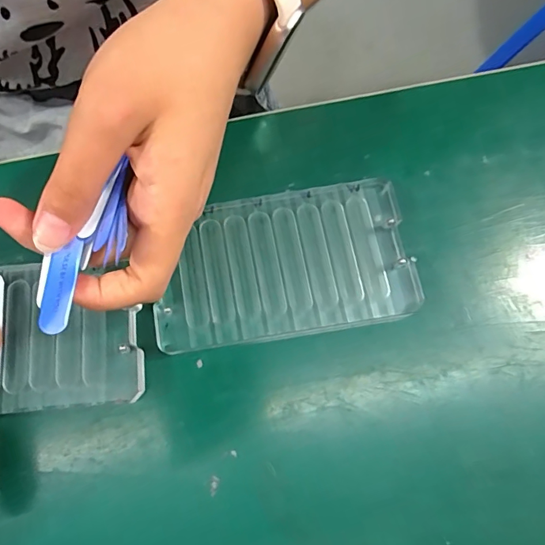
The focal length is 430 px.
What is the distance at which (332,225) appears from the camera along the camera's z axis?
0.214 meters

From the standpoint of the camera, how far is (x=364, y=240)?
0.215 m

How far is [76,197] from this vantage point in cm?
14.9

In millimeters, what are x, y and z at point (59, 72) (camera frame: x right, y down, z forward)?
(-137, -128, 265)

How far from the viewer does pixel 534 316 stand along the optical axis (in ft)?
0.729

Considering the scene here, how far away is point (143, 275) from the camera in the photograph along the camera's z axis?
16.1 centimetres

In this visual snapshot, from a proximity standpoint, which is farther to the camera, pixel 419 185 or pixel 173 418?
pixel 419 185

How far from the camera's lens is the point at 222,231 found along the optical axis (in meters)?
0.208

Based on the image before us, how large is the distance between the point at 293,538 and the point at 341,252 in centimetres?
12.9

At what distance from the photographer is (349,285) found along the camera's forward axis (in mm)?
208

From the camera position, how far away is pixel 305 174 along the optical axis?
236 mm

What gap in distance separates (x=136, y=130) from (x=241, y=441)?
0.459 ft

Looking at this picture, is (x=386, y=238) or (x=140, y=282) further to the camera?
(x=386, y=238)

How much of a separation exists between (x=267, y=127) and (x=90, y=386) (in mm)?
165

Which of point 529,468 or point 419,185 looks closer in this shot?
point 529,468

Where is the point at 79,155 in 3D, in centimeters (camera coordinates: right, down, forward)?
(-6.8, -4.1, 14.5)

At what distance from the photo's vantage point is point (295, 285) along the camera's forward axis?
20.5cm

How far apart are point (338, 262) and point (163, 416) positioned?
0.109 m

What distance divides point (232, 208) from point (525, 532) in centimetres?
19.2

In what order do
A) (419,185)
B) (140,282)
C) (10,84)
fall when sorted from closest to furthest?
(140,282) → (419,185) → (10,84)

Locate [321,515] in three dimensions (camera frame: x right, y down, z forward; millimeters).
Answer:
(20, 106, 190)

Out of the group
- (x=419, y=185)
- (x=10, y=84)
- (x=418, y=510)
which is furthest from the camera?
(x=10, y=84)

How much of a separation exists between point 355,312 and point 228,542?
11.4cm
